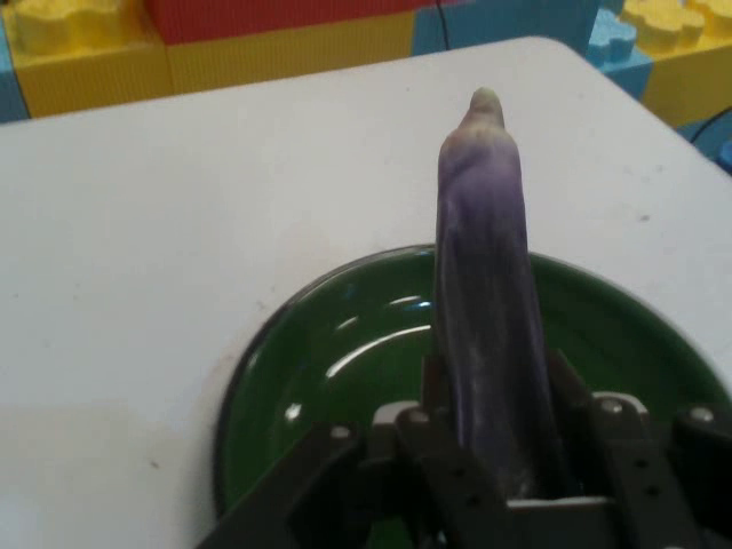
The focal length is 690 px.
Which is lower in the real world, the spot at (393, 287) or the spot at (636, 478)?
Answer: the spot at (393, 287)
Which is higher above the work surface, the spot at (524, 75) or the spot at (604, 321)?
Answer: the spot at (604, 321)
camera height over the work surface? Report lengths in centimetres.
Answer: 27.4 centimetres
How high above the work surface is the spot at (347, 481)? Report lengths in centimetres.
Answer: 15.4 centimetres
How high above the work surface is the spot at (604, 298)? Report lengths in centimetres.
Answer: 3.1 centimetres
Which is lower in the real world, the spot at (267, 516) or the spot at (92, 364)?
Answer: the spot at (92, 364)
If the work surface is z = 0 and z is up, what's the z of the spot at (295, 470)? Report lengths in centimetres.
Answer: 16.3 centimetres
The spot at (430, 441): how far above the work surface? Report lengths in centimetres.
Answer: 16.5 centimetres
